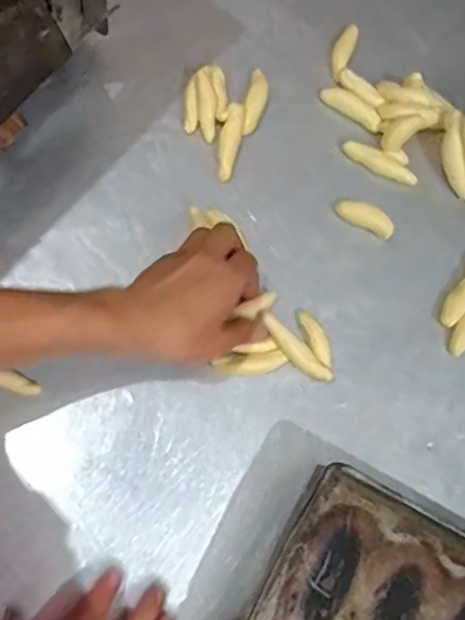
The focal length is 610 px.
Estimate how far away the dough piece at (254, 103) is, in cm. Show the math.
Endpoints: (262, 72), (242, 135)
Actual size ≈ 6.6 cm
Size in pixels = √((262 − 242)² + (135 − 72)²) = 66 px
Depth = focal length × actual size ÷ size in pixels = 610 × 6.6 ÷ 66 = 61.0 cm
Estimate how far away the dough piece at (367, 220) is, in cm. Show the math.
Endpoints: (336, 202), (394, 230)
Actual size ≈ 6.1 cm
Size in pixels = √((394 − 336)² + (230 − 202)²) = 64 px
Depth = focal length × actual size ÷ size in pixels = 610 × 6.1 ÷ 64 = 58.1 cm
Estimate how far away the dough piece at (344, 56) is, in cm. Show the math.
Endpoints: (355, 25), (332, 78)
Actual size ≈ 5.8 cm
Size in pixels = √((355 − 332)² + (78 − 25)²) = 58 px
Depth = focal length × actual size ÷ size in pixels = 610 × 5.8 ÷ 58 = 61.0 cm
